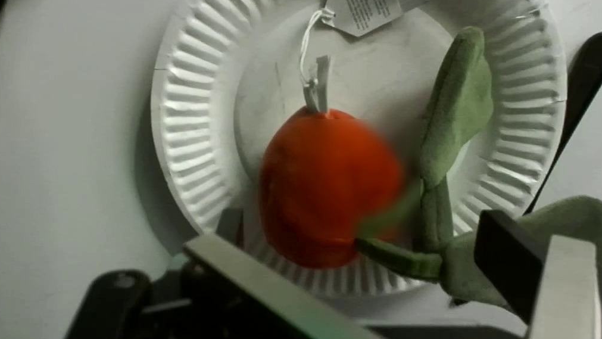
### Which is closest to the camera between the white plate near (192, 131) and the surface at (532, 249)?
the surface at (532, 249)

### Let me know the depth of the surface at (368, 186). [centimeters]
21.4 cm

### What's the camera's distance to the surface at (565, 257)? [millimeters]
116 mm

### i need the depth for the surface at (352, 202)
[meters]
0.212 m

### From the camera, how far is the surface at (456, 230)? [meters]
0.267 m

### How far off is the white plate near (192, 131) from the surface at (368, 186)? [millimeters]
111 mm

